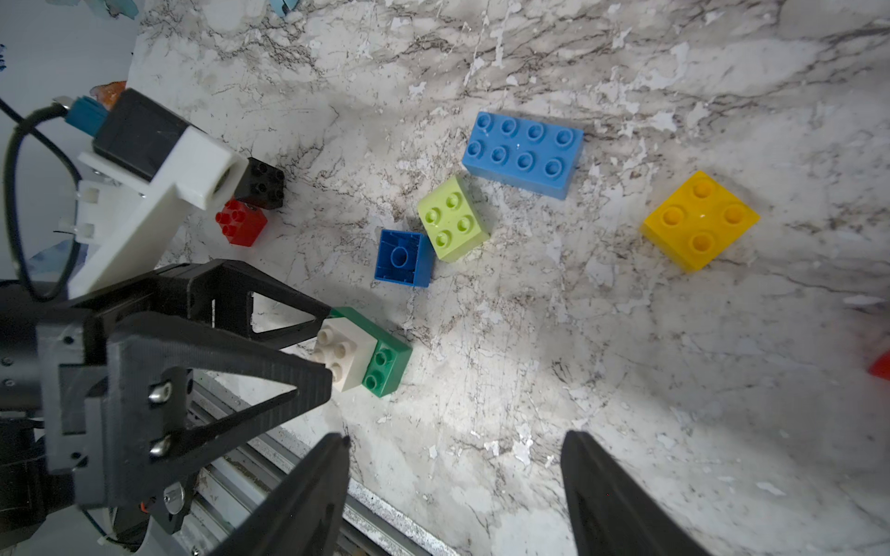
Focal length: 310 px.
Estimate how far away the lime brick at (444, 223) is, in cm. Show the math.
Physical size ≈ 3.3 cm
Endpoints: (426, 233), (473, 208)
Apparent size = sqrt((473 - 426)^2 + (233 - 208)^2) = 53 px
Distance = focal length * physical size / apparent size = 310 * 3.3 / 53 = 19.3 cm
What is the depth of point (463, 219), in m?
0.189
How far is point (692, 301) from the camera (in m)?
0.158
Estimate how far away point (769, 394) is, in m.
0.143
